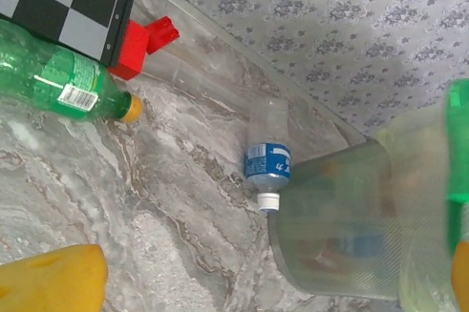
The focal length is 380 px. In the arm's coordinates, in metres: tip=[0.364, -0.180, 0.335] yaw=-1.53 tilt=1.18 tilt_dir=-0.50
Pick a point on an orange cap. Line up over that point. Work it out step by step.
Orange cap: at (134, 108)
Going straight down, the gripper lands: left of the image
Error right in the image ≈ 0.096 m
Error up in the image ≈ 0.183 m
Image right, in the arm's axes = (cos(yaw), sin(yaw)) = (cos(-1.53), sin(-1.53)) = (0.041, -0.999)
Image up, in the arm's axes = (-sin(yaw), cos(yaw)) = (0.999, 0.041)
Move = error right × image right + error up × image up = 0.096 × (0.041, -0.999) + 0.183 × (0.999, 0.041) = (0.187, -0.088) m
Target = tip + move = (0.364, -0.180) + (0.187, -0.088) = (0.551, -0.268) m
Length of the move = √(0.187² + (-0.088)²) = 0.207 m
Already lined up (within 0.02 m)? 0.207 ≥ 0.02, so no
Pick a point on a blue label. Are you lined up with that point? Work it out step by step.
Blue label: at (269, 152)
Going straight down, the gripper lands: left of the image
Error right in the image ≈ 0.292 m
Error up in the image ≈ 0.189 m
Image right, in the arm's axes = (cos(yaw), sin(yaw)) = (cos(-1.53), sin(-1.53)) = (0.041, -0.999)
Image up, in the arm's axes = (-sin(yaw), cos(yaw)) = (0.999, 0.041)
Move = error right × image right + error up × image up = 0.292 × (0.041, -0.999) + 0.189 × (0.999, 0.041) = (0.201, -0.284) m
Target = tip + move = (0.364, -0.180) + (0.201, -0.284) = (0.565, -0.464) m
Length of the move = √(0.201² + (-0.284)²) = 0.348 m
Lined up (within 0.02 m)? 0.348 ≥ 0.02, so no
